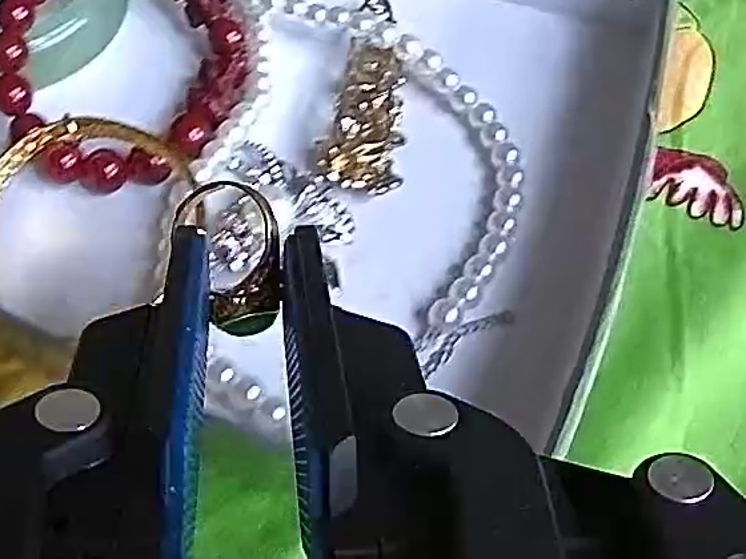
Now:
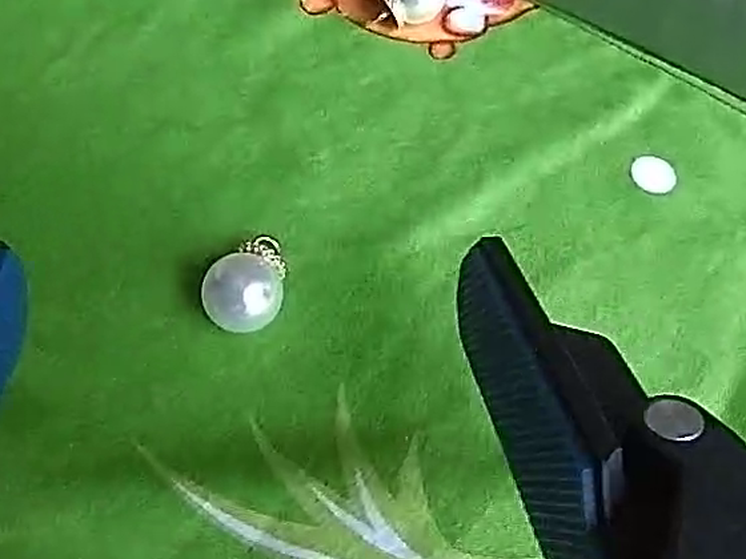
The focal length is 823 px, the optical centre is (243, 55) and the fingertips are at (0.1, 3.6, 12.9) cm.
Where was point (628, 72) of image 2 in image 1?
[278, 529]
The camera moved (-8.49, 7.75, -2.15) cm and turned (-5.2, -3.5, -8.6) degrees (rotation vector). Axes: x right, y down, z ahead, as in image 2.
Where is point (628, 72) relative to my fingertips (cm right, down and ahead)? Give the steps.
In image 1: (278, 529)
Lens distortion: too large to triangulate
Depth by eye ≈ 17.3 cm
Right of the camera ≈ 8.8 cm
Down from the camera ≈ 0.4 cm
Offset = (right, down, depth) − fingertips = (8.8, 0.4, 17.3) − (0.1, 3.6, 12.9) = (8.7, -3.2, 4.4) cm
Is that point where the fingertips would close? no
